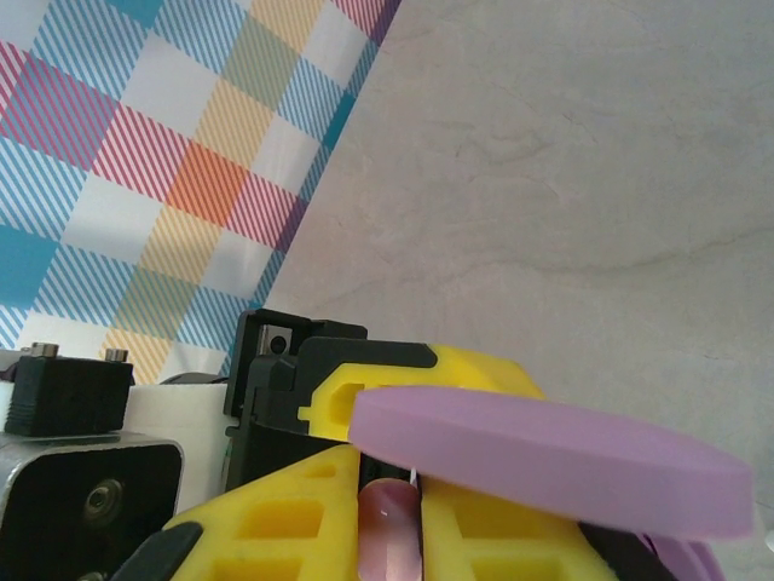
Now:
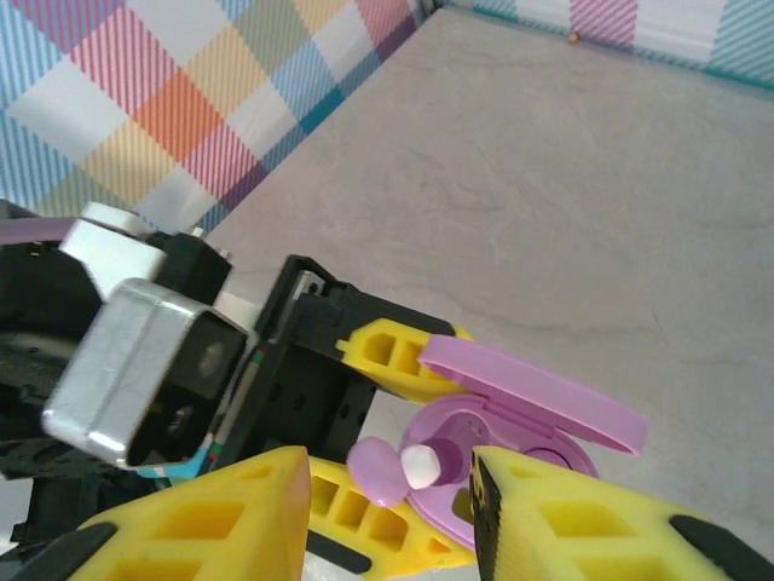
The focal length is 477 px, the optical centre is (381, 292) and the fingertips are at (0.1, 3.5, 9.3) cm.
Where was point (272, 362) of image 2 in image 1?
[238, 452]
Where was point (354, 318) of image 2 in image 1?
[312, 374]
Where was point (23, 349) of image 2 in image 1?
out of view
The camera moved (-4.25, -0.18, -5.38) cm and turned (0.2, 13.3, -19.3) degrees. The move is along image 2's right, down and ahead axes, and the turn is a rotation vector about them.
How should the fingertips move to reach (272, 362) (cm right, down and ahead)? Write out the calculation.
Same point in image 1: (238, 452)
Lens distortion: small
Corrected for the turn = (238, 452) rotated by (-0.2, -13.3, 19.3) degrees = (54, 390)
Shift in x = 54 - 272 = -218 px
Pixels from centre = 54 - 381 = -327 px
Depth = (focal length * move right - pixels from centre * move ahead) / shift = (477 * (-4.25) - (-327) * (-5.38)) / (-218) = (-2027.25 - 1759.26) / (-218) = -3786.51 / (-218) = 17.4 cm
Right of the camera = (x - centre x) * depth / focal length = (272 - 381) * 17.4 / 477 = -4.0 cm
Down from the camera = (y - centre y) * depth / focal length = (362 - 292) * 17.4 / 477 = 2.6 cm
From the fingertips = (right, down, depth) - fingertips = (-4.0, 2.6, 17.4) - (0.1, 3.5, 9.3) = (-4.1, -0.9, 8.1) cm
Between the fingers? no
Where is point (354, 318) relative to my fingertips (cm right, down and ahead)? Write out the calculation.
Same point in image 1: (312, 374)
Lens distortion: small
Corrected for the turn = (312, 374) rotated by (-0.2, -13.3, 19.3) degrees = (169, 333)
Shift in x = 169 - 354 = -185 px
Pixels from centre = 169 - 381 = -212 px
Depth = (focal length * move right - pixels from centre * move ahead) / shift = (477 * (-4.25) - (-212) * (-5.38)) / (-185) = (-2027.25 - 1140.56) / (-185) = -3167.81 / (-185) = 17.1 cm
Right of the camera = (x - centre x) * depth / focal length = (354 - 381) * 17.1 / 477 = -1.0 cm
Down from the camera = (y - centre y) * depth / focal length = (318 - 292) * 17.1 / 477 = 0.9 cm
From the fingertips = (right, down, depth) - fingertips = (-1.0, 0.9, 17.1) - (0.1, 3.5, 9.3) = (-1.1, -2.6, 7.8) cm
Between the fingers? no
